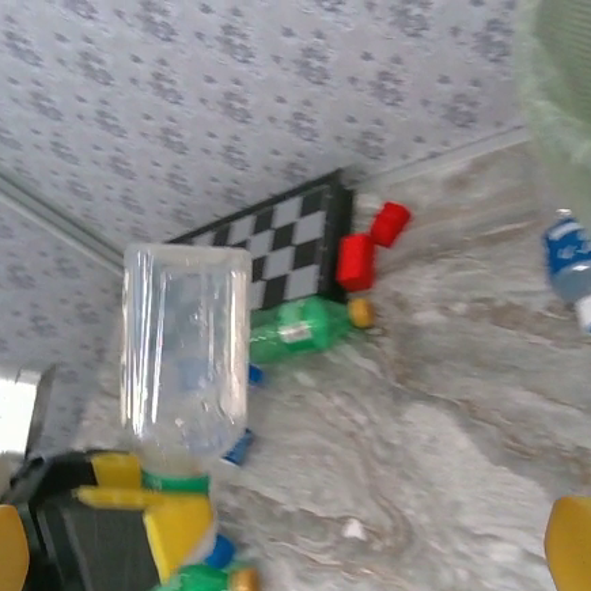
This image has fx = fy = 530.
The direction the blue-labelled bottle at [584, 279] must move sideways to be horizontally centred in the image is left.
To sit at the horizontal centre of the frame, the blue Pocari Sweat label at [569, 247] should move left.
